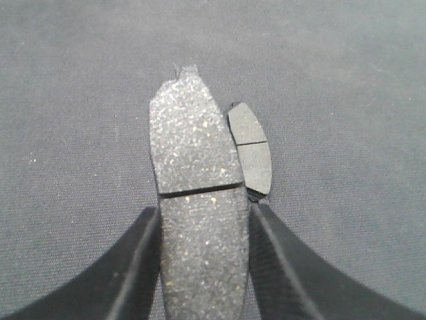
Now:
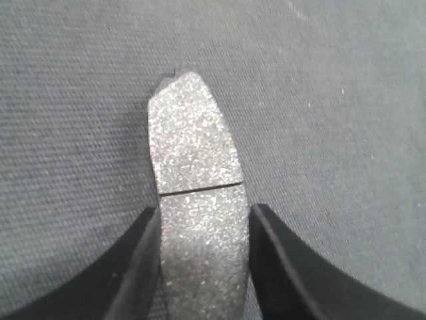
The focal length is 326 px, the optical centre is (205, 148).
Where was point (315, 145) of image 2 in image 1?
[404, 121]
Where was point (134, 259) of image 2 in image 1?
on the gripper
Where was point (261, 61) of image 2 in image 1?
[369, 88]
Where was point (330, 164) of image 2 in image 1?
[415, 129]
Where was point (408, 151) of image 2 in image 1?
out of view
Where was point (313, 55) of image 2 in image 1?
[395, 84]
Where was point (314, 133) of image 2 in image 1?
[403, 116]
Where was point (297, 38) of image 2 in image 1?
[385, 78]
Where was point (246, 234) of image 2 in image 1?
moved
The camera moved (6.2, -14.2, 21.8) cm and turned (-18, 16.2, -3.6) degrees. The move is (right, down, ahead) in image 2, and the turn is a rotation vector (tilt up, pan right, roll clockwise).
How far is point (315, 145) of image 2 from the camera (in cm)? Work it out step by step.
Match in image 1: (404, 121)
Lens distortion: small
Without the rotation = (404, 121) rotated by (18, -16.2, 3.6) degrees = (306, 31)
Parallax in y = 31 − 145 = -114 px
Pixels from centre = 31 − 148 = -117 px
Depth = (focal length × move down − pixels from centre × move ahead) ÷ parallax = (326 × (-14.2) − (-117) × 21.8) ÷ (-114) = (-4629.2 − (-2550.6)) ÷ (-114) = -2078.6 ÷ (-114) = 18.2 cm
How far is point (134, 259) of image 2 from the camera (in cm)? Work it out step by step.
Match in image 1: it moves with the camera, so can't triangulate
Depth ≈ 8.1 cm
